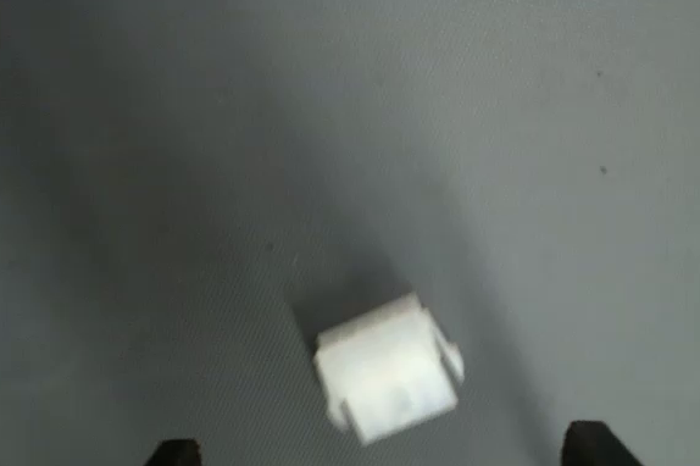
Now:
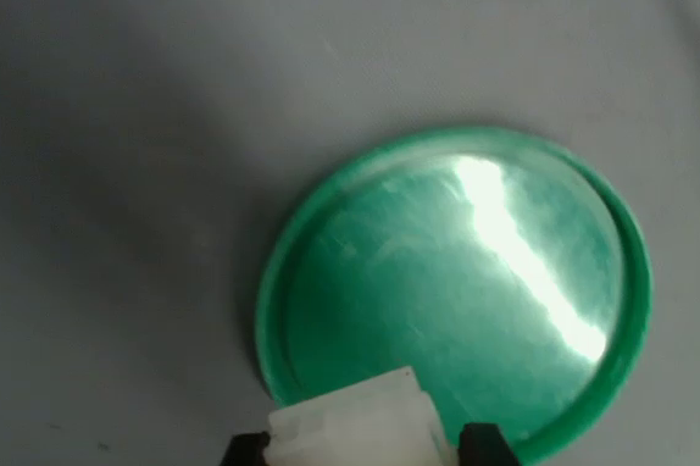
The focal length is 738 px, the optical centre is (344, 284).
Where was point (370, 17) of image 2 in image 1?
out of view
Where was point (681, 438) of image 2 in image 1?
out of view
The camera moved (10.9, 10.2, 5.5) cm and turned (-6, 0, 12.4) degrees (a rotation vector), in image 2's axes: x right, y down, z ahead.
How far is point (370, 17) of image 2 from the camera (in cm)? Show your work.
In image 1: out of view, so can't triangulate
Depth ~ 15.6 cm
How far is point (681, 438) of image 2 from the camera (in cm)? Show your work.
In image 1: out of view, so can't triangulate
Depth ~ 20.0 cm
